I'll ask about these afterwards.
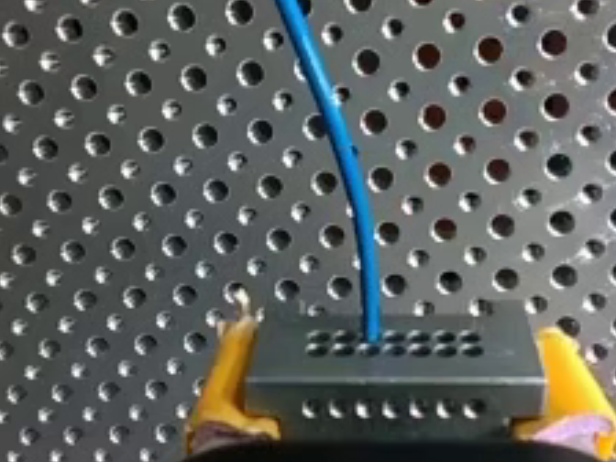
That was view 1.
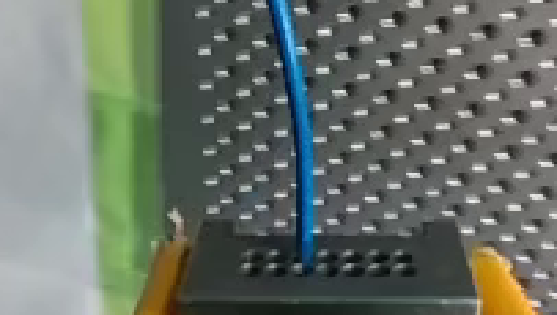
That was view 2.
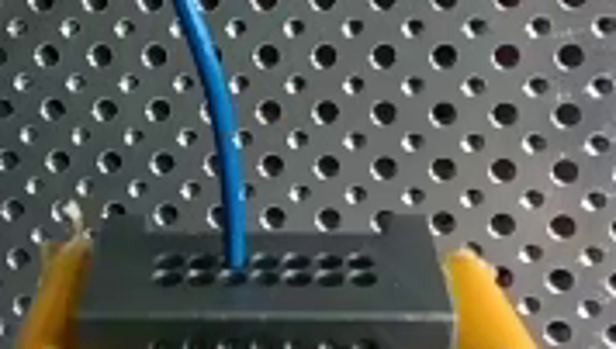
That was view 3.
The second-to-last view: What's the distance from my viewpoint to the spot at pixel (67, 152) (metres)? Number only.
0.475
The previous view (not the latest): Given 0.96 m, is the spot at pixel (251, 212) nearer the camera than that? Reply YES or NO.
YES.
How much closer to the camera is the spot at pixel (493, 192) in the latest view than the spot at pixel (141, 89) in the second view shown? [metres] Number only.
0.067
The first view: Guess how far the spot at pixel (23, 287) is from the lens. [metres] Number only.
0.333
